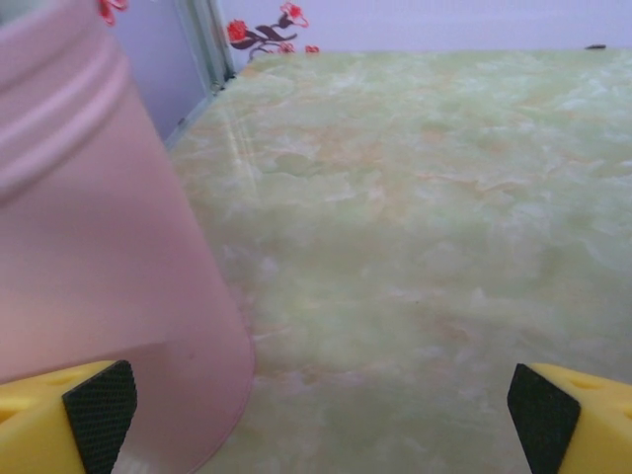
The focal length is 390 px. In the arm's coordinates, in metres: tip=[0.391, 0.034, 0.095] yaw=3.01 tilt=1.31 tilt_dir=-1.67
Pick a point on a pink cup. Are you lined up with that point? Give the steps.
Pink cup: pixel (100, 248)
Going straight down, the gripper lands at: (342, 461)
Error right in the image ≈ -0.047 m
Error up in the image ≈ 0.012 m
Image right, in the arm's axes = (cos(yaw), sin(yaw)) = (cos(3.01), sin(3.01)) = (-0.991, 0.131)
Image up, in the arm's axes = (-sin(yaw), cos(yaw)) = (-0.131, -0.991)
Move = error right × image right + error up × image up = -0.047 × (-0.991, 0.131) + 0.012 × (-0.131, -0.991) = (0.045, -0.018) m
Goal = tip + move = (0.391, 0.034) + (0.045, -0.018) = (0.436, 0.016) m
Distance to move = √(0.045² + (-0.018)²) = 0.048 m
Lined up (within 0.02 m)? 0.048 ≥ 0.02, so no
